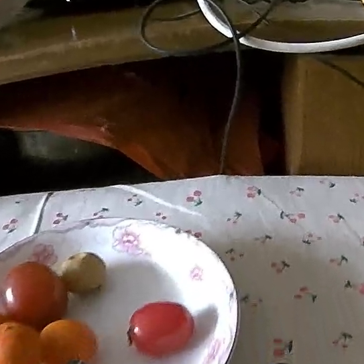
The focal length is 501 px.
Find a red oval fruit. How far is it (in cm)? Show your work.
Location: (161, 328)
Opposite edges: (128, 330), (195, 330)
Span in the image = 195 − 128 = 67 px
Physical span ≈ 3.7 cm
Depth = focal length × physical span ÷ span in the image = 501 × 3.7 ÷ 67 = 27.7 cm
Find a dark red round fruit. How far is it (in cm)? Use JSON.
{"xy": [36, 293], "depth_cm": 28.6}
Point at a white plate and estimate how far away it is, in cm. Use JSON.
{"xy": [177, 263], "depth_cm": 31.5}
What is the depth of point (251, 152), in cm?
52.1
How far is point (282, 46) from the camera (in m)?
0.336
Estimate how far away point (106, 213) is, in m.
0.402
